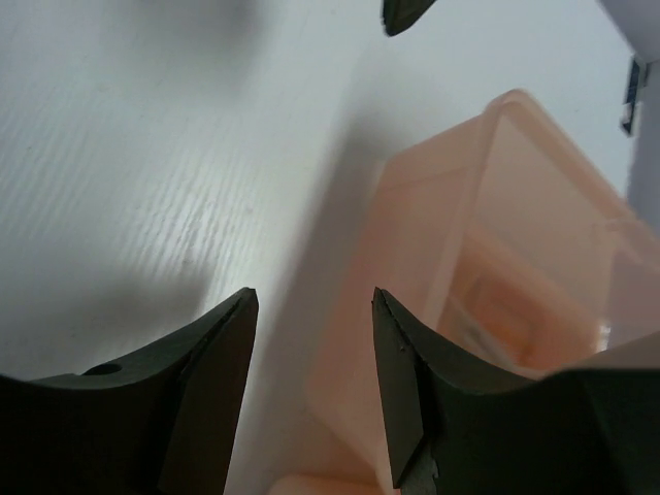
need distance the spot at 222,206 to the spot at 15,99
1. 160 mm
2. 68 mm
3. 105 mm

3

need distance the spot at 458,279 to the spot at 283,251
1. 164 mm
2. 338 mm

1

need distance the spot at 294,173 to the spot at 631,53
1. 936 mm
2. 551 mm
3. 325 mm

2

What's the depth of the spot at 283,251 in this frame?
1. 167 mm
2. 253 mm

2

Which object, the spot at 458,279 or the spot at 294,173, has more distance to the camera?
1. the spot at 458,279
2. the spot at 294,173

1

